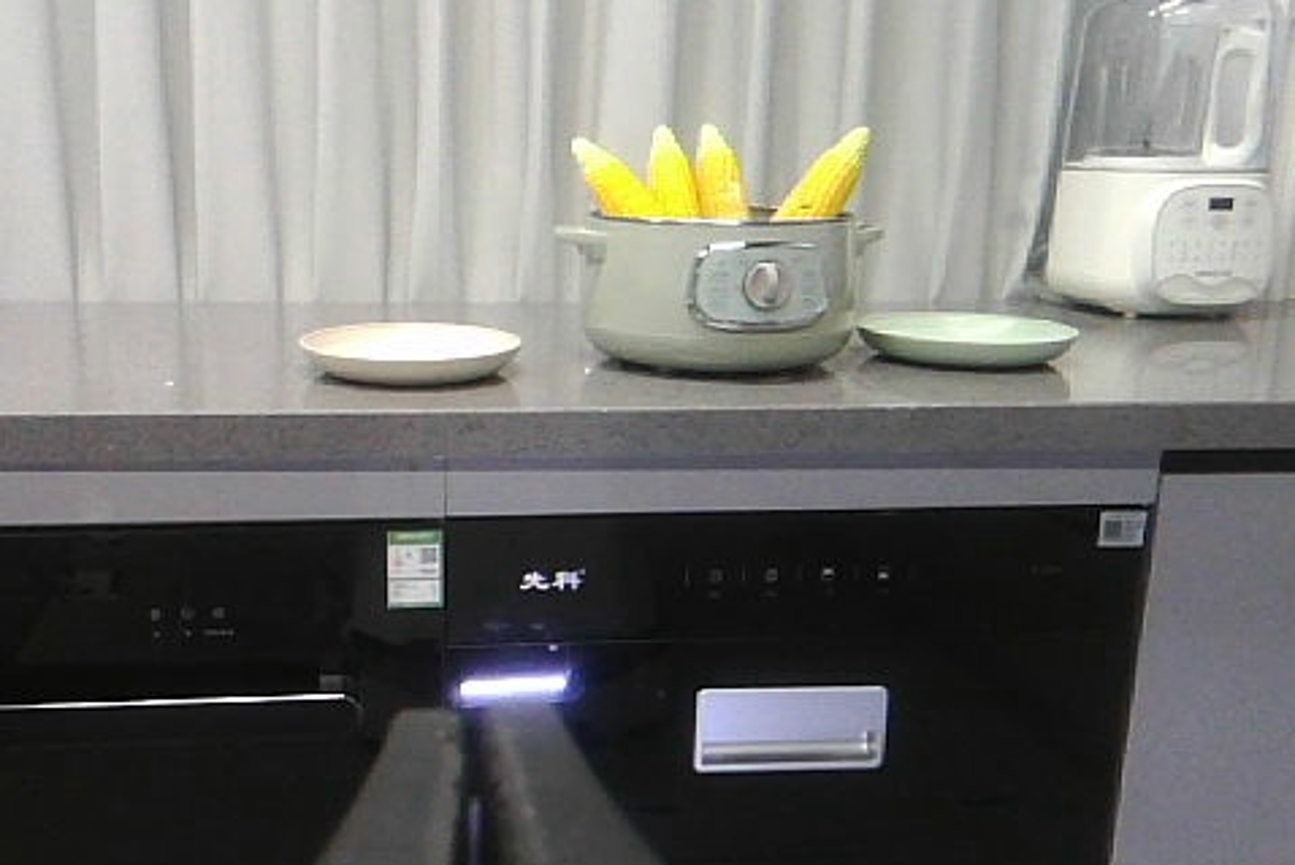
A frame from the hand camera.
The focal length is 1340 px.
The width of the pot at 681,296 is 0.124 metres.
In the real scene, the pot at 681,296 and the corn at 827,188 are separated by 0.191 metres, point to point.
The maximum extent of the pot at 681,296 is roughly 0.233 metres.
